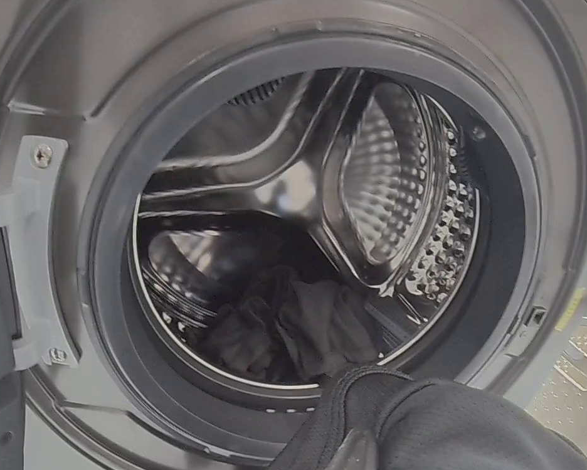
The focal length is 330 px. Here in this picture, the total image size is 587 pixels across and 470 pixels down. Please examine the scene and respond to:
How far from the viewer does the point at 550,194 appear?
19.8 cm

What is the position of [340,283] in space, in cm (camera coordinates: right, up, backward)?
(5.3, -5.6, -37.0)

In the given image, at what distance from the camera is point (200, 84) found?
0.138 metres

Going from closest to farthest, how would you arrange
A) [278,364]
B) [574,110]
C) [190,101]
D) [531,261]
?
[190,101] < [574,110] < [531,261] < [278,364]

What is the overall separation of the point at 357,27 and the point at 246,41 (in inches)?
2.03

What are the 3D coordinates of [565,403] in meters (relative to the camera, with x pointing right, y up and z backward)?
(0.507, -0.330, -0.433)

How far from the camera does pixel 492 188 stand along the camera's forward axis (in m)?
0.221

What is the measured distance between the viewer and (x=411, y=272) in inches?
12.78

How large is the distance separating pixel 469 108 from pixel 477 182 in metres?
0.098

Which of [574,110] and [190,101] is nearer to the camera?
[190,101]

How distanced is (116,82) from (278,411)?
26.8 cm

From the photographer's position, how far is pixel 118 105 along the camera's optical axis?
13.6cm

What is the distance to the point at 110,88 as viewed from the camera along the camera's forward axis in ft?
0.439

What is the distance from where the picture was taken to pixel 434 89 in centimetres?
16.1

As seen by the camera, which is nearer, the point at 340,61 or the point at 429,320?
the point at 340,61

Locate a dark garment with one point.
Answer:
(490, 452)

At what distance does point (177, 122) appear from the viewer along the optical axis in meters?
0.142

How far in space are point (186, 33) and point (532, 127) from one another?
20.8 centimetres
